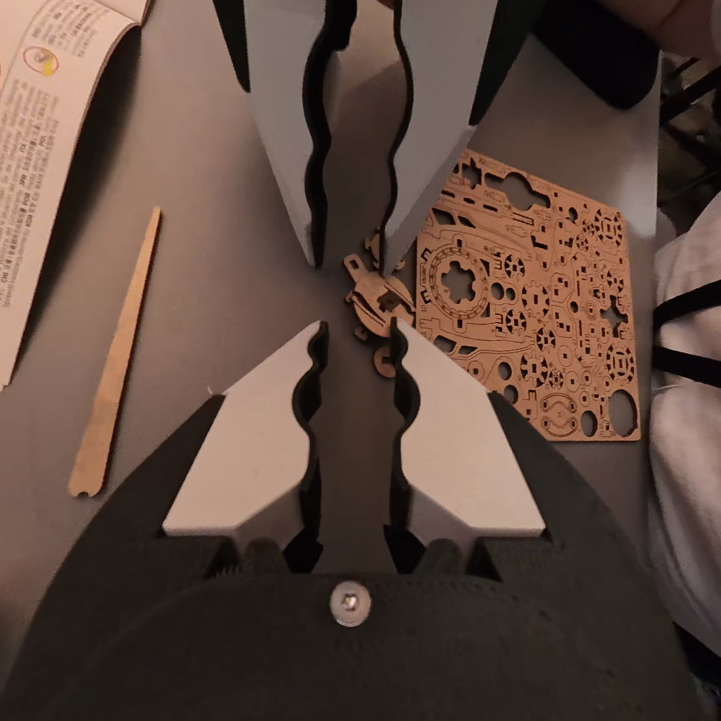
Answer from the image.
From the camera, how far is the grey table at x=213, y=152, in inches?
Roughly 5.8in.
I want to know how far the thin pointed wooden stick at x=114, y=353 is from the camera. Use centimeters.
I'd estimate 12.4cm.
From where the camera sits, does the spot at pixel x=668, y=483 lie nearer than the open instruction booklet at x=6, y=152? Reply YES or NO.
NO
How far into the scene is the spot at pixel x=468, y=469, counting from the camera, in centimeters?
It's roughly 7.4cm from the lens.
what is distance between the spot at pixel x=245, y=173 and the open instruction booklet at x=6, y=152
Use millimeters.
About 75mm.
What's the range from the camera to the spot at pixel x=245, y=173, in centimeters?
Somewhere near 15.2cm.
